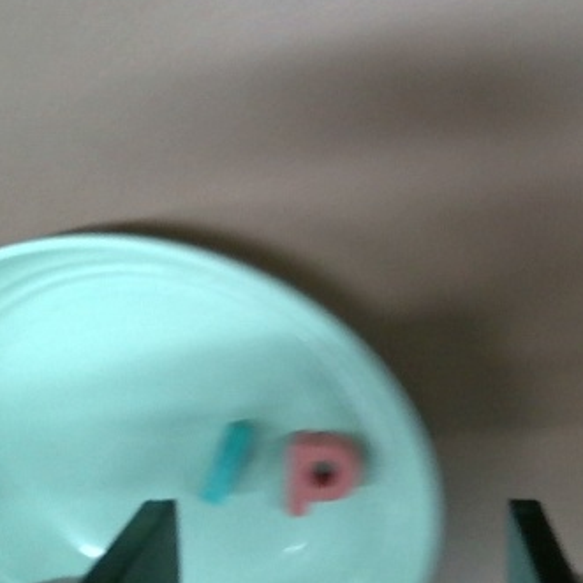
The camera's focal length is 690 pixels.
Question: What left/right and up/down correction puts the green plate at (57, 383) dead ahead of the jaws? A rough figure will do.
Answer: 102 mm to the left, 16 mm up

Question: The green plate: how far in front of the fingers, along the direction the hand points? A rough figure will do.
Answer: 70 mm

